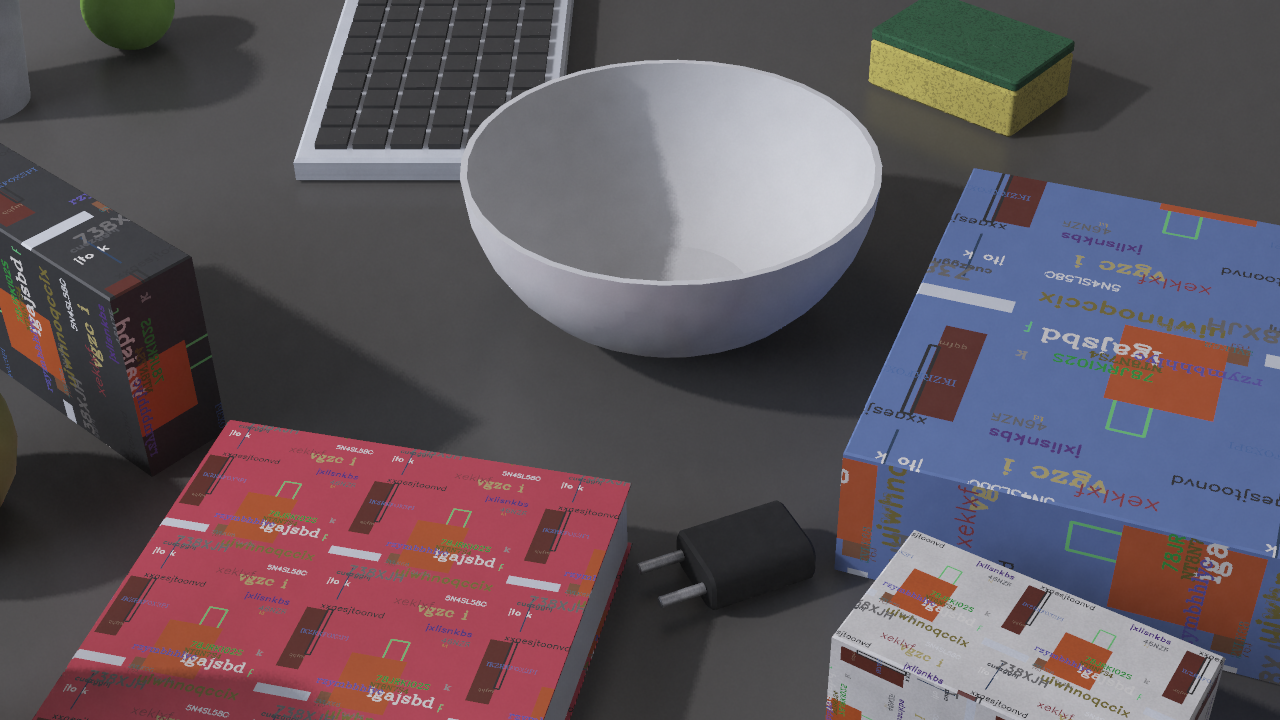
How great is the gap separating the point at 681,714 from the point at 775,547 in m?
0.07

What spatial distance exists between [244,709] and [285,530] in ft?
0.28

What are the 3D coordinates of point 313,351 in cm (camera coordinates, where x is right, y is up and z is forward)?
(-14.4, 0.4, 79.8)

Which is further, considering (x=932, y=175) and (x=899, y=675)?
(x=932, y=175)

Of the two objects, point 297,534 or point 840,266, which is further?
point 840,266

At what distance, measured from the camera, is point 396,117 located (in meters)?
0.93

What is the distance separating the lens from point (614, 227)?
856 millimetres

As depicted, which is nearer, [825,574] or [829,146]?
[825,574]

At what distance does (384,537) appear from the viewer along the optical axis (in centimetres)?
65.8

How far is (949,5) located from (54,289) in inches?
19.95

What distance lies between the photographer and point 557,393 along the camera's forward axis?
773 mm

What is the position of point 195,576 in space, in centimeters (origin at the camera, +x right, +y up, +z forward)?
(-15.8, -7.7, 64.4)

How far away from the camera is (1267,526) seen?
61.7 centimetres

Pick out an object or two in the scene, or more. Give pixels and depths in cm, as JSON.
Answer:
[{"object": "sponge", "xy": [971, 63], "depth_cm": 92.7}]

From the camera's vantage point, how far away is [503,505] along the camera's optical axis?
671mm

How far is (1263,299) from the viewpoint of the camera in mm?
720

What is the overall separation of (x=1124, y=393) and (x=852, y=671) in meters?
0.17

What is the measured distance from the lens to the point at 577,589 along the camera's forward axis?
25.05 inches
